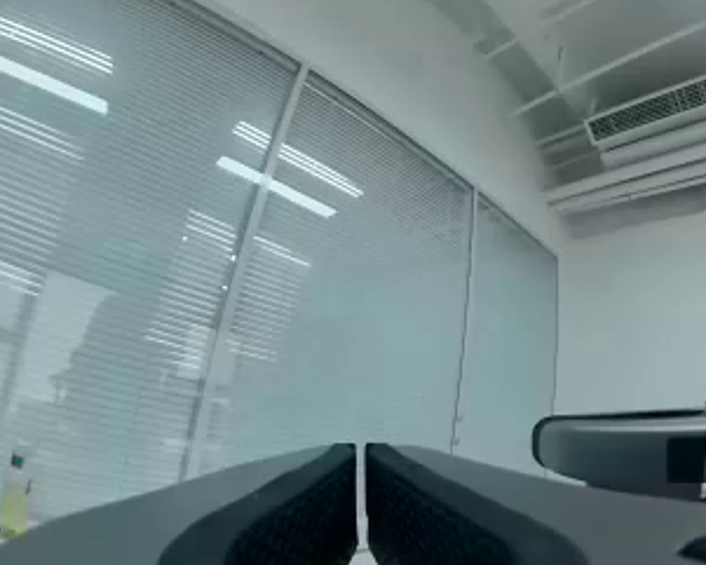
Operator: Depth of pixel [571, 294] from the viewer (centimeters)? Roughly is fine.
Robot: 235 centimeters.
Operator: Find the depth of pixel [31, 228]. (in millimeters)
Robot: It's about 706 millimeters away.
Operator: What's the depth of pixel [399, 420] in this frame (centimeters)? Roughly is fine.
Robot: About 133 centimeters from the camera.
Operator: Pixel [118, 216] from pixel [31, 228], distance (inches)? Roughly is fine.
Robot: It comes to 9 inches.
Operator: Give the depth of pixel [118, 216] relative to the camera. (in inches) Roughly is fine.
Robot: 33 inches from the camera.
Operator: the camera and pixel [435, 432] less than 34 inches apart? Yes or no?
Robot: No.
